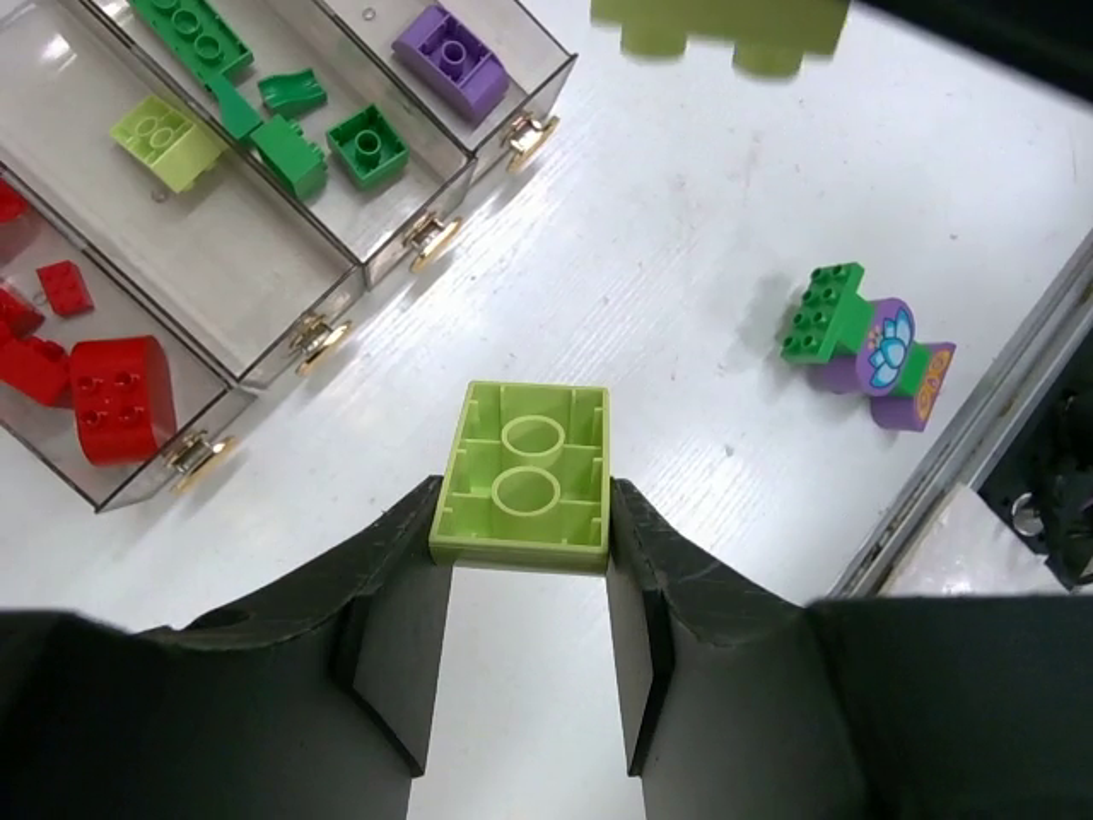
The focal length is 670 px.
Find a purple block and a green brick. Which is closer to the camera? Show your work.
Purple block: pixel (438, 46), depth ≈ 38.2 cm
Green brick: pixel (525, 494), depth ≈ 13.4 cm
Compare the depths: 13.4 < 38.2
Closer to the camera: green brick
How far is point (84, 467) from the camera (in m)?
0.342
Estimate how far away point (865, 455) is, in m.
0.454
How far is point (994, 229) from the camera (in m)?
0.484
